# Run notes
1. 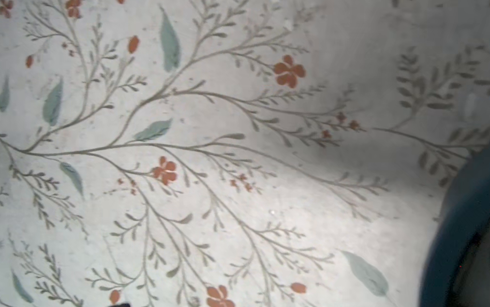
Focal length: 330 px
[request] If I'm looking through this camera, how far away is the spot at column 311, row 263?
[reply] I'd say 16.2 centimetres.
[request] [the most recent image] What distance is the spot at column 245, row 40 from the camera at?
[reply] Depth: 15.7 centimetres.
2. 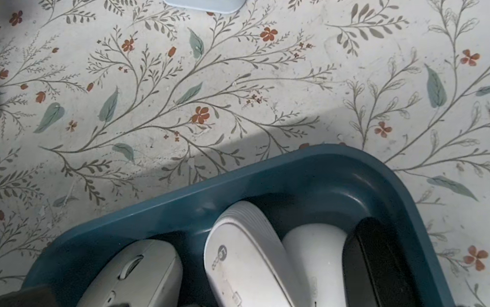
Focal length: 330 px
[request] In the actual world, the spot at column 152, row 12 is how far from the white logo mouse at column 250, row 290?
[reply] Looks like 26.8 centimetres.
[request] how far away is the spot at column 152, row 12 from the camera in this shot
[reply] Its depth is about 33.5 centimetres.
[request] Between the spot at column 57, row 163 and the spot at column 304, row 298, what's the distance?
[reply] Around 25.4 centimetres, point to point.
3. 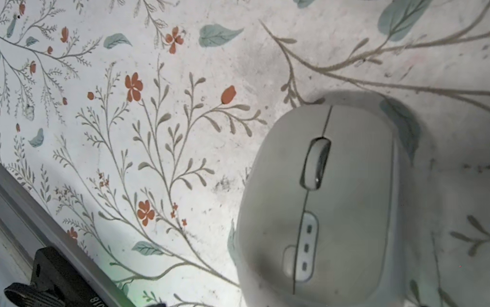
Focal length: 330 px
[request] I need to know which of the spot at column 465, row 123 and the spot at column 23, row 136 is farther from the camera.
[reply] The spot at column 23, row 136, I'd say.
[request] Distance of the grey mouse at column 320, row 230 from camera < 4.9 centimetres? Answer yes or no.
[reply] No
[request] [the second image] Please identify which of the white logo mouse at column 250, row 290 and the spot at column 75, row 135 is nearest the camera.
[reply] The white logo mouse at column 250, row 290.
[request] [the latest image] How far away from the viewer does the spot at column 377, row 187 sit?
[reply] Looks like 10.4 centimetres.
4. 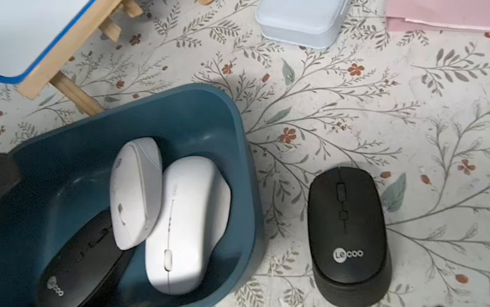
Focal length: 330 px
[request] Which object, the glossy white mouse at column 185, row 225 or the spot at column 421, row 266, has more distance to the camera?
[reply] The glossy white mouse at column 185, row 225, it's more distant.
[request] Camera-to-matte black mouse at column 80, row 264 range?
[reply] Looks like 30.5 centimetres.
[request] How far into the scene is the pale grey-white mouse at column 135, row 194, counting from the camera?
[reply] Its depth is about 28.2 centimetres.
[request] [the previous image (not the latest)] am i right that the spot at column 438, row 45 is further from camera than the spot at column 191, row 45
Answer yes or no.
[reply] No
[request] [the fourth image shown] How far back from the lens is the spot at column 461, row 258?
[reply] The spot at column 461, row 258 sits about 22.4 centimetres away.
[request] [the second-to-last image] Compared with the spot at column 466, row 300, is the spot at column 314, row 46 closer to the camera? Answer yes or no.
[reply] No
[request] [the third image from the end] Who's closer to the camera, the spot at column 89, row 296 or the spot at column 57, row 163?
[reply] Closer: the spot at column 89, row 296
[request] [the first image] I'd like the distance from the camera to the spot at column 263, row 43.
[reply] Close to 15.3 centimetres.
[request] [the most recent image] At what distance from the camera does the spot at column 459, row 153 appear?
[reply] Estimated at 24.8 centimetres.
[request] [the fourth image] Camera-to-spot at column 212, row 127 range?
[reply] Maybe 32.1 centimetres.
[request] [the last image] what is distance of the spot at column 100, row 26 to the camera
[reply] The depth is 35.6 centimetres.
